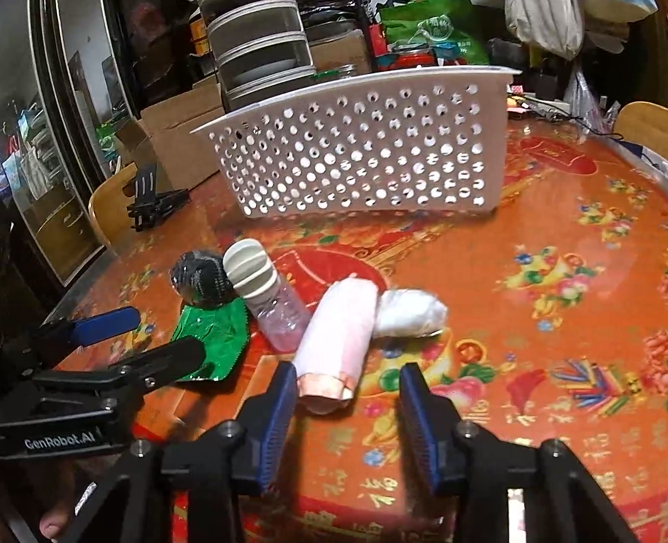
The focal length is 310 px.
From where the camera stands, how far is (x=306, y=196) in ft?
0.924

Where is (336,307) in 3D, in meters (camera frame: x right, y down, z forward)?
(0.001, 0.018, 0.158)

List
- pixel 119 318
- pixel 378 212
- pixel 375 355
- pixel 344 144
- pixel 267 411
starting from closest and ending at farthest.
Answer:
pixel 267 411 < pixel 375 355 < pixel 119 318 < pixel 344 144 < pixel 378 212

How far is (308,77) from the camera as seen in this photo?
0.655 meters

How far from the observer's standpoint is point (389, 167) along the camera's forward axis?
23.4 centimetres

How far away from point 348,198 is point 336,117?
0.078 metres

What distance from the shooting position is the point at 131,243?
0.441 m

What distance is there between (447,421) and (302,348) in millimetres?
86

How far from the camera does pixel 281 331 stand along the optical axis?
0.598 feet

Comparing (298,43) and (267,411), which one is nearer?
(267,411)

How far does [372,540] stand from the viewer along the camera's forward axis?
0.087 m

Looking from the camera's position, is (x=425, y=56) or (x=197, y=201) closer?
(x=197, y=201)

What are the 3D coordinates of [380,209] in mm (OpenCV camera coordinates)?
(41, -56, 266)

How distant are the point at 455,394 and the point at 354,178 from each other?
185mm

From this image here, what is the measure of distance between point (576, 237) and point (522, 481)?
0.729ft

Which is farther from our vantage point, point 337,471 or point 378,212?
point 378,212

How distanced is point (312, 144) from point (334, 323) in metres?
0.155

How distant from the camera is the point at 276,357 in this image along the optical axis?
0.180 m

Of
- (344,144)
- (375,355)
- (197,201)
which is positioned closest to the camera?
(375,355)

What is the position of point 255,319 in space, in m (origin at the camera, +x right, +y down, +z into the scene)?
(-0.055, 0.034, 0.208)

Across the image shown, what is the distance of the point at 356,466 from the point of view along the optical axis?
4.58 inches

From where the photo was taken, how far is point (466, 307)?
0.562 feet

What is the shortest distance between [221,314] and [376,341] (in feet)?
0.356
